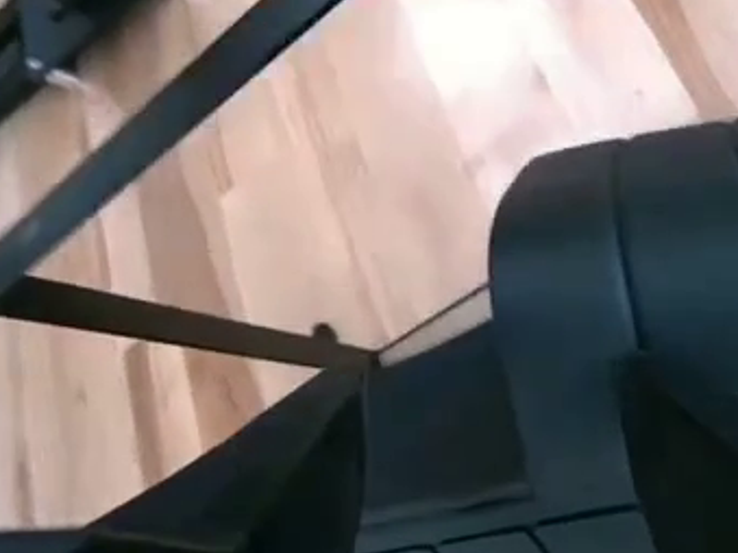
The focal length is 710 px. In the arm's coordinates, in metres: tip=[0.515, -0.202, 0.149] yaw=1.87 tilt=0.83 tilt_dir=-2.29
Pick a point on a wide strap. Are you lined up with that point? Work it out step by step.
Wide strap: pixel (601, 412)
Going straight down, the gripper lands at: (521, 386)
Gap right in the image ≈ 0.011 m
Gap up in the image ≈ -0.004 m
Image right, in the arm's axes = (cos(yaw), sin(yaw)) = (cos(1.87), sin(1.87)) = (-0.295, 0.956)
Image up, in the arm's axes = (-sin(yaw), cos(yaw)) = (-0.956, -0.295)
Move = gap right × image right + gap up × image up = 0.011 × (-0.295, 0.956) + (-0.004) × (-0.956, -0.295) = (0.001, 0.012) m
Goal = tip + move = (0.515, -0.202) + (0.001, 0.012) = (0.516, -0.190) m
Distance to move = √(0.001² + 0.012²) = 0.012 m
Lined up (within 0.02 m)? 0.012 < 0.02, so yes
